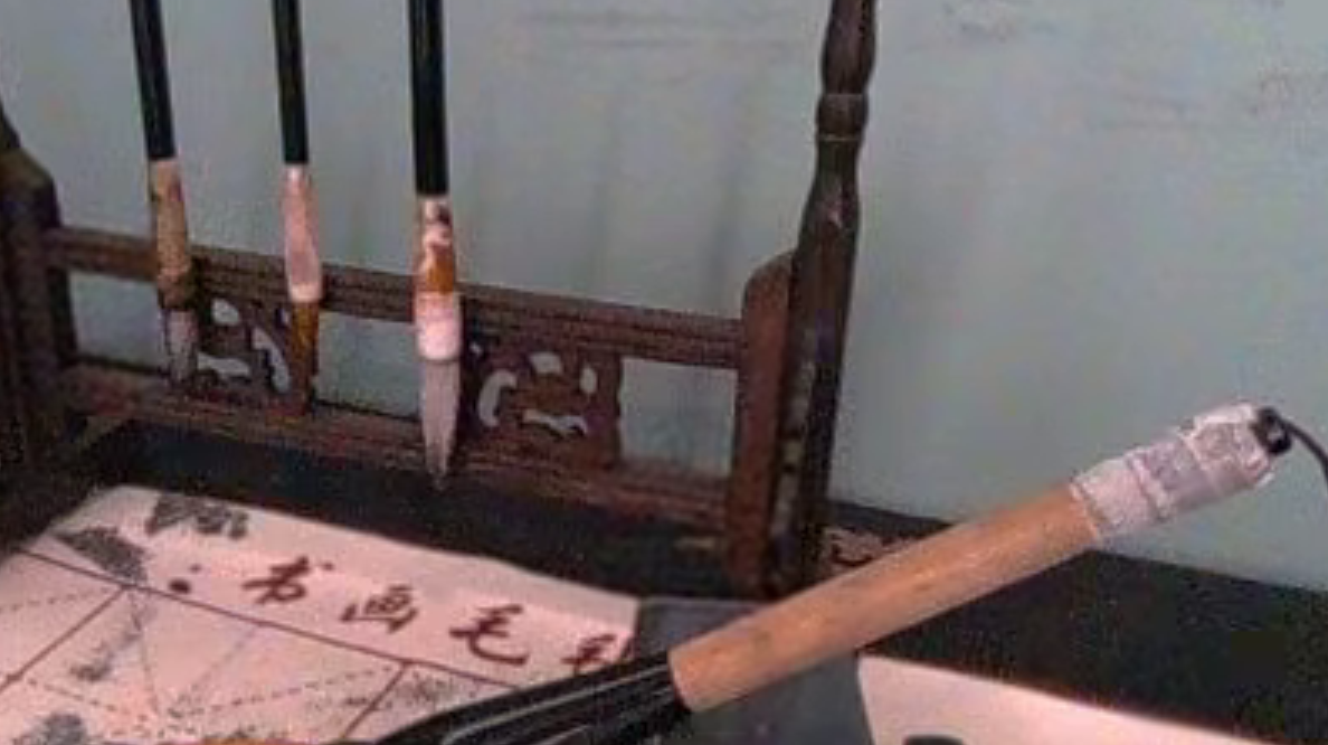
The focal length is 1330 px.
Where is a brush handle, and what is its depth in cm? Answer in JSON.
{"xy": [1208, 461], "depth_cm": 22.6}
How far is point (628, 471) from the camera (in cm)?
36.4
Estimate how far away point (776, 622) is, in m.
0.248
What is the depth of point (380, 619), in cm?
40.0
